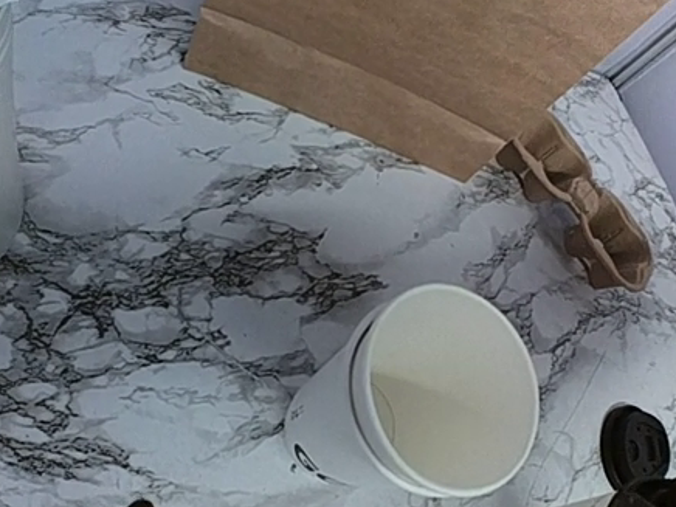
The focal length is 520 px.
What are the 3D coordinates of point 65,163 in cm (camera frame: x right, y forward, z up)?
(-17.4, 30.1, 5.7)

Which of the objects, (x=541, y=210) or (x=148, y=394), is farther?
(x=541, y=210)

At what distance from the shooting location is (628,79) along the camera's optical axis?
77.6 cm

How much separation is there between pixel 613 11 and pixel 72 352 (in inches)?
14.99

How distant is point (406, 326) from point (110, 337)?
162 mm

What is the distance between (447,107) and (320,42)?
0.355 feet

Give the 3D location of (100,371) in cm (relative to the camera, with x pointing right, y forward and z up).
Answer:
(-12.9, 25.9, -6.3)

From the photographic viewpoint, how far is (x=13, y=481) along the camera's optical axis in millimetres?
214

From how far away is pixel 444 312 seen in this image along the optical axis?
9.09 inches

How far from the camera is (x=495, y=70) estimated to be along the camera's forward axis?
1.114 ft

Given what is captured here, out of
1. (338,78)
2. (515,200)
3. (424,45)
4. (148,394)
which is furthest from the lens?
(515,200)

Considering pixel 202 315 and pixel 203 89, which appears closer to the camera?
pixel 202 315

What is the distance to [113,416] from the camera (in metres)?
0.253

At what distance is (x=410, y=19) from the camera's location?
31.3 centimetres

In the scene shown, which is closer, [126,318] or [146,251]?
[126,318]

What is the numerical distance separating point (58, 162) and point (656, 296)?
603 millimetres

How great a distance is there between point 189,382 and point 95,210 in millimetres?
119

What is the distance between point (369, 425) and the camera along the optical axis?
0.587 feet

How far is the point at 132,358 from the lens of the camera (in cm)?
27.1

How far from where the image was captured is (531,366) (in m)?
0.221

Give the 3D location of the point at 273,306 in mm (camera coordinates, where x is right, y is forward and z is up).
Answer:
(-40, 323, -33)

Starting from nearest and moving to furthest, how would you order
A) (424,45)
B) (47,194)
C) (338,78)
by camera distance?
(47,194)
(424,45)
(338,78)

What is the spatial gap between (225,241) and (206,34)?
151 millimetres
